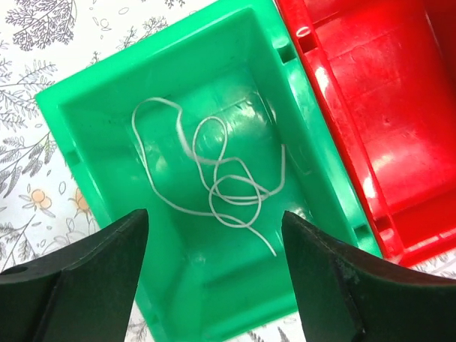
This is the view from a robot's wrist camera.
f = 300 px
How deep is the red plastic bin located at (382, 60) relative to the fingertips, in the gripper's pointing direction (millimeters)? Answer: 111
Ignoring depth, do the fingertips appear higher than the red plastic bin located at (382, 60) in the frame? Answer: no
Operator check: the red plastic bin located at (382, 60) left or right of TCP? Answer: right
